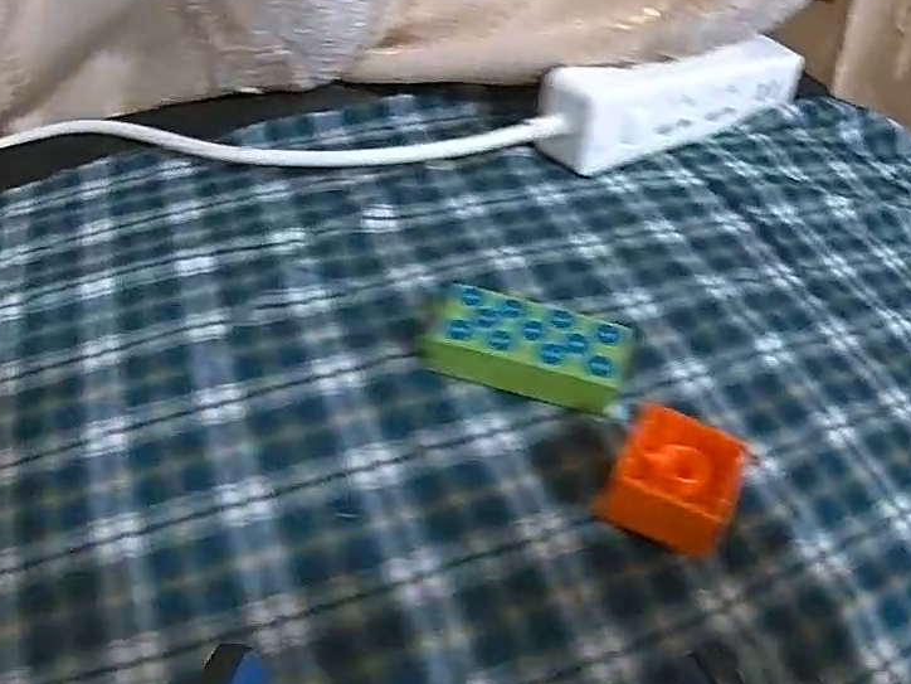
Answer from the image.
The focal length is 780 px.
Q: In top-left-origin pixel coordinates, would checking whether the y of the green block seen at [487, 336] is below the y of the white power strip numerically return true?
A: no
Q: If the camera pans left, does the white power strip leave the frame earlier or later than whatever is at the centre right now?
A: earlier
